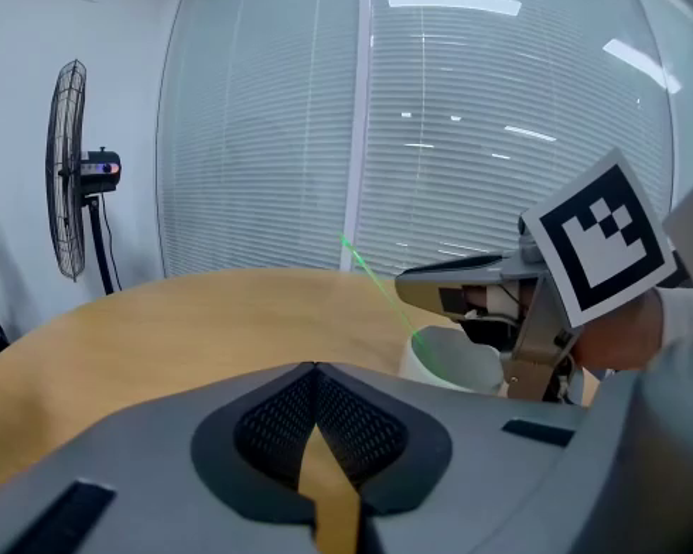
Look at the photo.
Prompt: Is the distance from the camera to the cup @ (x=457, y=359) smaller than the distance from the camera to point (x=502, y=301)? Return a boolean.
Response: false

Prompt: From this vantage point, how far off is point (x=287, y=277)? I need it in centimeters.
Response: approximately 55.3 cm

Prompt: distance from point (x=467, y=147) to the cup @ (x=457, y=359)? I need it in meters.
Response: approximately 0.546 m

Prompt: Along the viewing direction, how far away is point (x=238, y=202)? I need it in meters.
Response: approximately 0.745 m

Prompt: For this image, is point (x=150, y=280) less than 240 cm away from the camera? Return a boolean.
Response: true

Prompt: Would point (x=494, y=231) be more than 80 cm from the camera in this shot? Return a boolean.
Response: false

